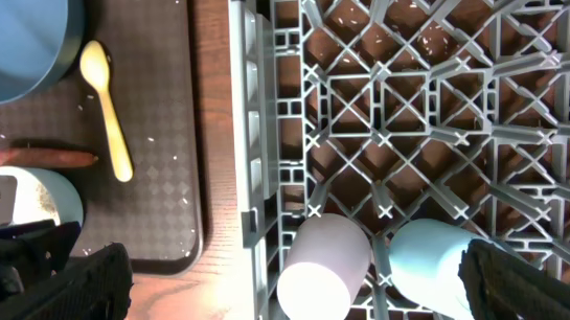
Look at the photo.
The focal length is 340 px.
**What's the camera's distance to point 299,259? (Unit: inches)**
roughly 10.4 in

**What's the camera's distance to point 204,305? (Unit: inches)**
roughly 15.8 in

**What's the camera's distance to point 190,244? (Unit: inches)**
roughly 15.3 in

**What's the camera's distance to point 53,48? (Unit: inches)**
roughly 15.1 in

